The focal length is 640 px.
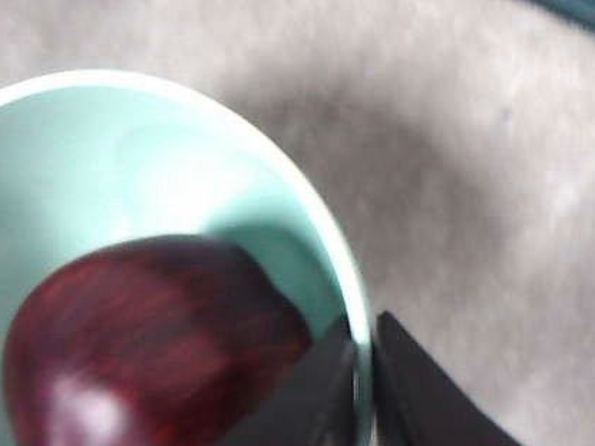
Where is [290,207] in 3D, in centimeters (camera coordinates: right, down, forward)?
(-0.2, -0.4, 14.8)

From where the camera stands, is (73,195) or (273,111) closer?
(73,195)

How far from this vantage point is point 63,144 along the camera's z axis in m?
0.15

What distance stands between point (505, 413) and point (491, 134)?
0.228ft

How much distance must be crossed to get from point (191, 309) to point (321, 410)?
0.05m

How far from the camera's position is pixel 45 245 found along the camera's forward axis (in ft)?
0.56

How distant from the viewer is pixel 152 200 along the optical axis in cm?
16.8

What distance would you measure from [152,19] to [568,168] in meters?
0.13

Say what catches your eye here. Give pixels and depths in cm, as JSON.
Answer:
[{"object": "plum", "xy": [152, 364], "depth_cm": 12.2}]

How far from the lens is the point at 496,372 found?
0.517 ft

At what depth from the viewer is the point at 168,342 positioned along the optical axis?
12.4 centimetres

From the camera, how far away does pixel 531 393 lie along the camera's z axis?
6.07 inches

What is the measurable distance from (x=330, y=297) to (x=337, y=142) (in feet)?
0.15

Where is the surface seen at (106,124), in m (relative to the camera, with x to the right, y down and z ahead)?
(-0.042, -0.022, 0.147)

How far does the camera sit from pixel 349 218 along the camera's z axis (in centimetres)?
17.5

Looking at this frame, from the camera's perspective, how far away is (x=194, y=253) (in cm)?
13.7

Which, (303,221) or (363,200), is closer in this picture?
(303,221)

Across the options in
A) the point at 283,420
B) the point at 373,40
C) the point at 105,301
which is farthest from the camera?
the point at 373,40
